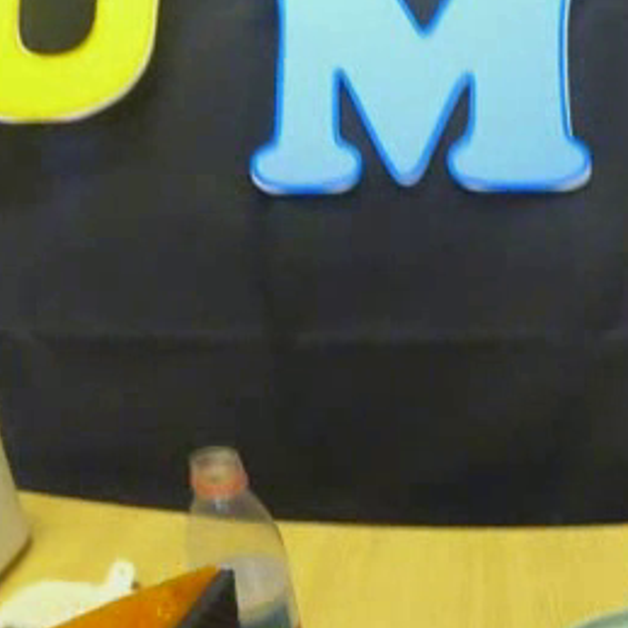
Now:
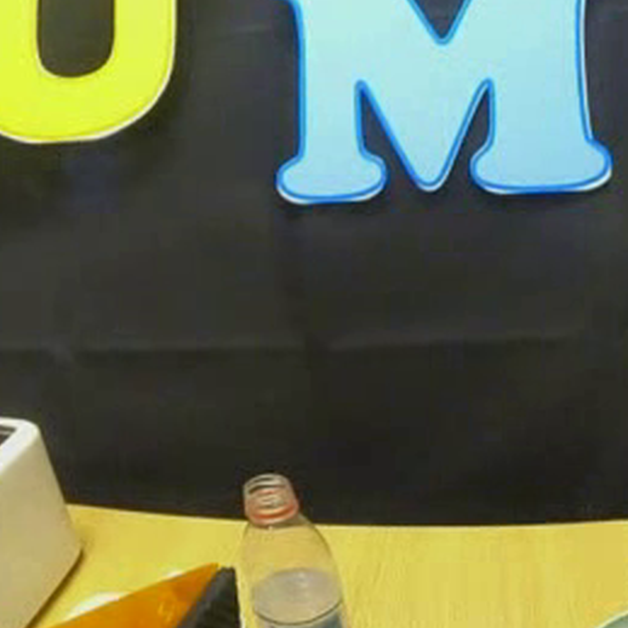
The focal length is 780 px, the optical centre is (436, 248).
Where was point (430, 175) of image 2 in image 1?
[407, 168]
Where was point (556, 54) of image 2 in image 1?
[539, 50]
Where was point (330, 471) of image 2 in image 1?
[293, 466]
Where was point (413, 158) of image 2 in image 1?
[390, 150]
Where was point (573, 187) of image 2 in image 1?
[552, 186]
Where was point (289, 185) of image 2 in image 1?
[263, 173]
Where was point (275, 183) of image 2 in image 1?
[249, 170]
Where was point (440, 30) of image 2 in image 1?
[422, 21]
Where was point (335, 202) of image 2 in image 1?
[309, 192]
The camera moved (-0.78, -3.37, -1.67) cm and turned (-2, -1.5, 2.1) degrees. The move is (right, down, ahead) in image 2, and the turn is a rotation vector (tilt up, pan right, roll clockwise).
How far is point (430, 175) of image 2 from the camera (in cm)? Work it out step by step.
Same point in image 1: (407, 168)
Lens distortion: too large to triangulate
Estimated depth ≈ 77.5 cm
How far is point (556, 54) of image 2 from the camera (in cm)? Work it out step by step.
Same point in image 1: (539, 50)
Lens distortion: too large to triangulate
Estimated depth ≈ 75.6 cm
